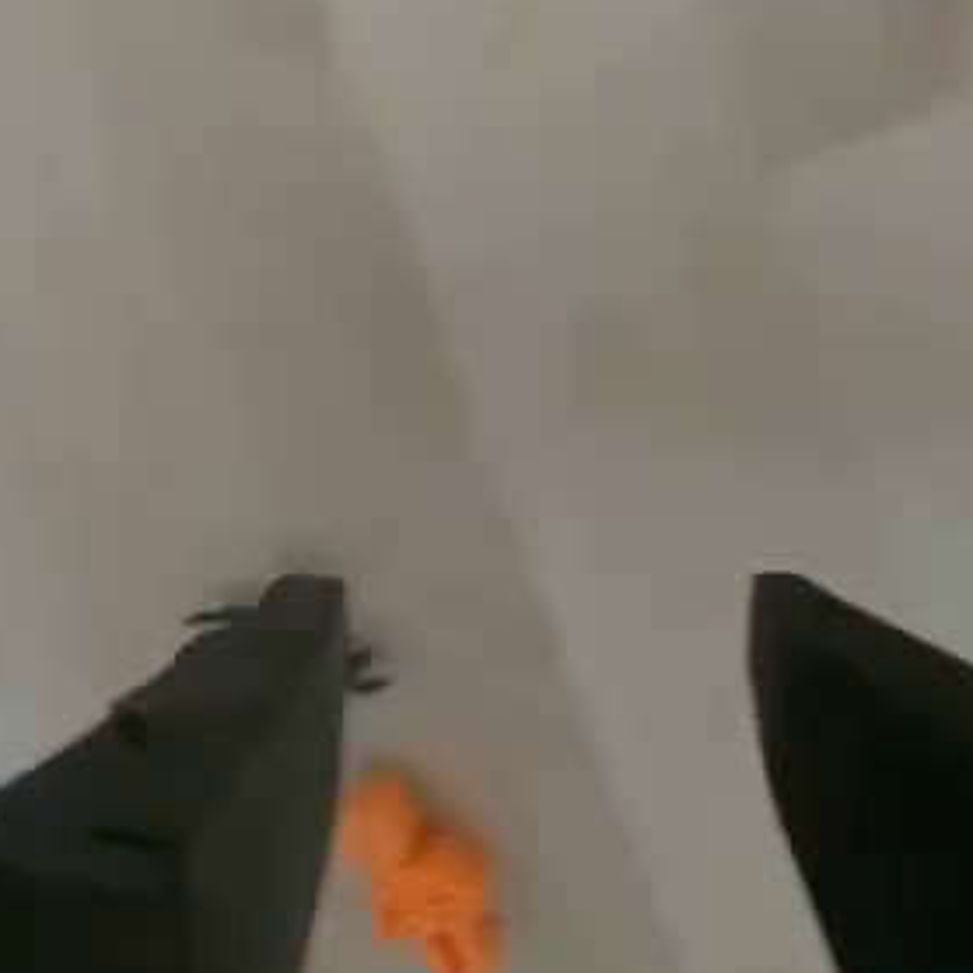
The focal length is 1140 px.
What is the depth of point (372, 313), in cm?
15.4
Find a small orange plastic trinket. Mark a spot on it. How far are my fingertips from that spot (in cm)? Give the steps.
Where the fingertips would meet: at (543, 617), depth ≈ 10.9 cm
Small orange plastic trinket: at (425, 866), depth ≈ 16.7 cm
Forward = object depth − fingertip depth = 16.7 − 10.9 = 5.8 cm
Right of the fingertips ≈ -1.2 cm
Down from the fingertips ≈ 4.7 cm
Total distance = √(forward² + right² + down²) = √(5.8² + (-1.2)² + 4.7²) = 7.6 cm
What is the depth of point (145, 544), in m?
0.172
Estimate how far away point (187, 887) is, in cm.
5.9
